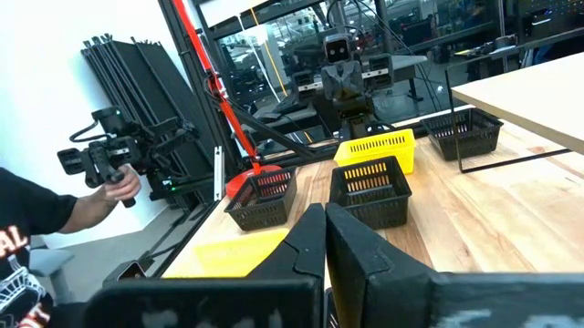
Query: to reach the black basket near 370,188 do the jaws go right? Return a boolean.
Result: true
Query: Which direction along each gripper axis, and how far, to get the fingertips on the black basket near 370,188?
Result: right: 11.4 cm, then down: 16.4 cm, then forward: 37.6 cm
